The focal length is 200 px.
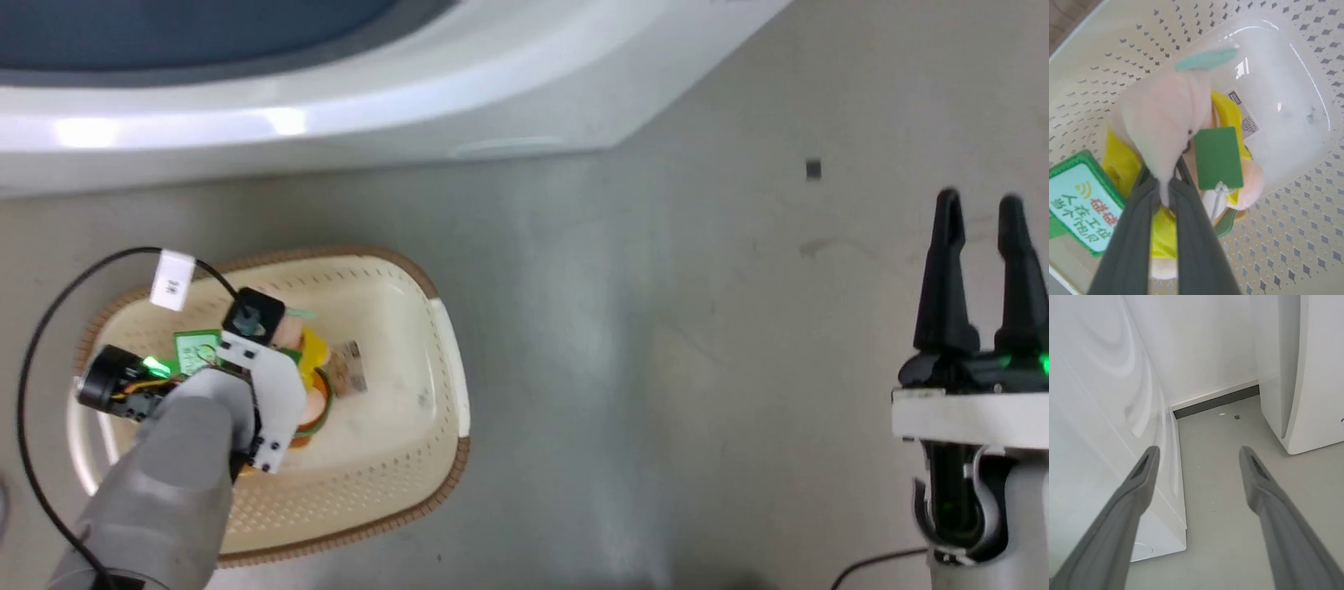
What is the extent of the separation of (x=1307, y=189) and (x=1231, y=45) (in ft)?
0.56

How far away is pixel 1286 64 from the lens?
0.22 metres

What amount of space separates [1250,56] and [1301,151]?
0.406ft

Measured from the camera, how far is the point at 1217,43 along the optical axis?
0.21 meters

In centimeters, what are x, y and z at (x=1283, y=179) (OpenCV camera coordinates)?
(10.1, 3.8, 25.1)

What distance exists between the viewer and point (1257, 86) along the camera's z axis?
0.743 feet

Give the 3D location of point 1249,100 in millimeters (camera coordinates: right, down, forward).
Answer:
(58, -52, 232)

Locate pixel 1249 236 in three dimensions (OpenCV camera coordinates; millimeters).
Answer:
(57, 97, 228)

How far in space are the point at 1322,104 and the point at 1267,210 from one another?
0.13 metres

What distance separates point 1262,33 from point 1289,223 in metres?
0.19

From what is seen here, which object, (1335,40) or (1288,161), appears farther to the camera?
(1288,161)

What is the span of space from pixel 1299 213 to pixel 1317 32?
0.17m

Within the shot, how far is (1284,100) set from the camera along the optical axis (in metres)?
0.23

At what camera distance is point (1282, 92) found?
22.8 centimetres

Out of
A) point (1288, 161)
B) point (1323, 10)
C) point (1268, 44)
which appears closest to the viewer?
point (1323, 10)

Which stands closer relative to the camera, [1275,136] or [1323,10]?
[1323,10]

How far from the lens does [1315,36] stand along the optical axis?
0.607ft

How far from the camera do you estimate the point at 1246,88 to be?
227 mm

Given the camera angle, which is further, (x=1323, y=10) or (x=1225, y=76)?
(x=1225, y=76)

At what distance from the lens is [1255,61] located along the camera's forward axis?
0.713 feet

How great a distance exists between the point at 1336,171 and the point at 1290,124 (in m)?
0.06

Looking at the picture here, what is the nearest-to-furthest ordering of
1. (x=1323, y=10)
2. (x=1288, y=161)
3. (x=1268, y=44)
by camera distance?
(x=1323, y=10) → (x=1268, y=44) → (x=1288, y=161)

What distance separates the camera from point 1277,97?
0.755 feet
